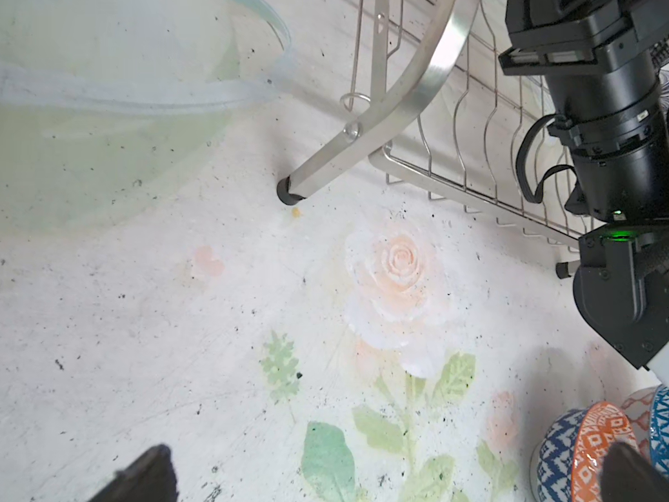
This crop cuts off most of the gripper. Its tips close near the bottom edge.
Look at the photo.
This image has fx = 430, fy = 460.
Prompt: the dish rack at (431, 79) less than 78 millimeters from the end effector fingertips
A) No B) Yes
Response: A)

